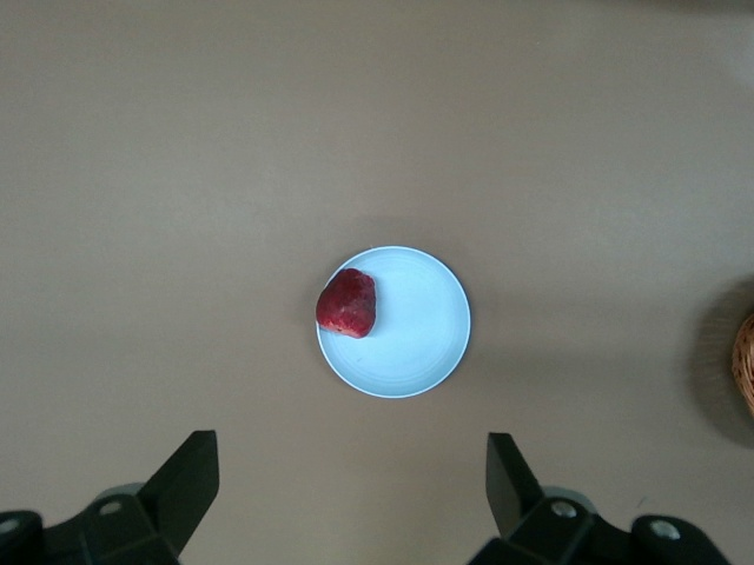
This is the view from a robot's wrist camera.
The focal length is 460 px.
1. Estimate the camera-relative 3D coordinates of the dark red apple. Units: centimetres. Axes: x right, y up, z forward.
(-4.0, -1.8, 54.0)
